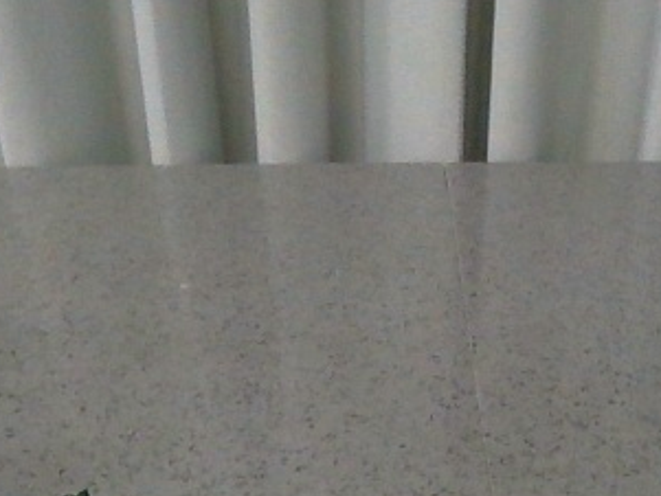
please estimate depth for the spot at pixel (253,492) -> 0.342m.
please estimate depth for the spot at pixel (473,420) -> 0.383m.
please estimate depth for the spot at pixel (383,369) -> 0.421m.
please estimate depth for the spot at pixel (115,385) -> 0.413m.
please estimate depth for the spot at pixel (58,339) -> 0.452m.
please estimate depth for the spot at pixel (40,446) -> 0.371m.
